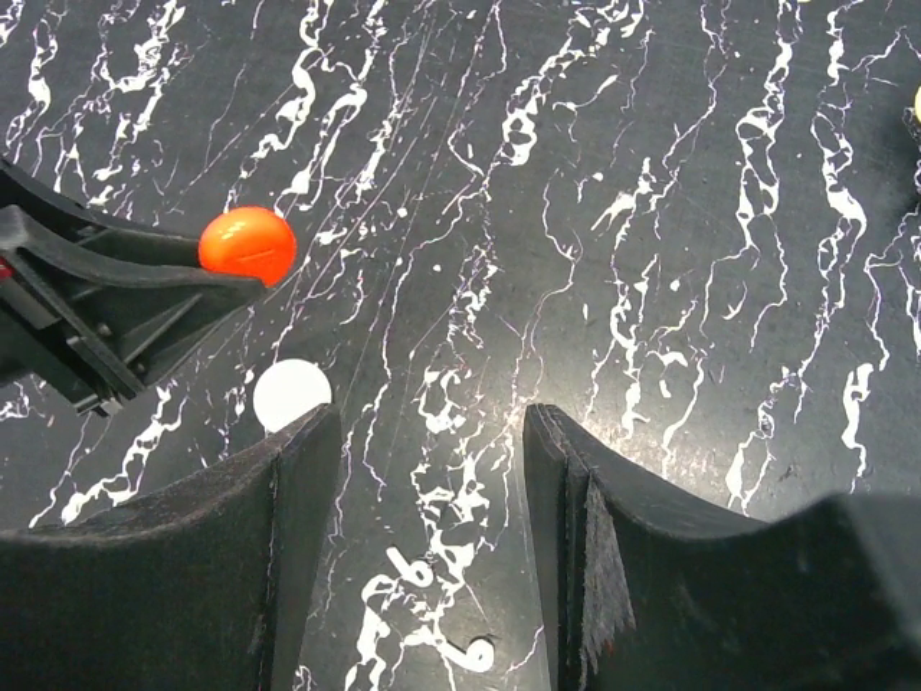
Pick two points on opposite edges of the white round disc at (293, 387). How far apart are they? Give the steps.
Actual span: about 4.8 cm
Edge pixels: (254, 409), (321, 372)
Span in the image = sqrt((321 - 254)^2 + (409 - 372)^2) = 77 px
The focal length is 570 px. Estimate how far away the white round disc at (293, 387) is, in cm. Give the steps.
Distance = focal length * actual span / span in the image = 570 * 4.8 / 77 = 35.5 cm
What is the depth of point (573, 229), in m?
0.378
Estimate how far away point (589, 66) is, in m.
0.402
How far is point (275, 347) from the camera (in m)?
0.384
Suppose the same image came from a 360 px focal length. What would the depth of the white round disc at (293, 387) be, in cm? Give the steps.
Distance = focal length * actual span / span in the image = 360 * 4.8 / 77 = 22.4 cm
